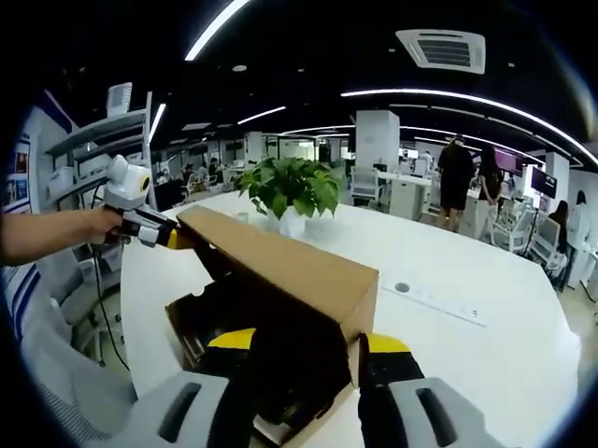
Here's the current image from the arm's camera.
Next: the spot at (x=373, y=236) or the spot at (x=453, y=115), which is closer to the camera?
the spot at (x=373, y=236)
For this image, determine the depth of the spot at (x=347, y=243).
about 697 mm
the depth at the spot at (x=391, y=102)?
about 3929 mm
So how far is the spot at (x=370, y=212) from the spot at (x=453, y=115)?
about 5558 mm
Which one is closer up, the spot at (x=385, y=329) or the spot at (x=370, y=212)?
the spot at (x=385, y=329)
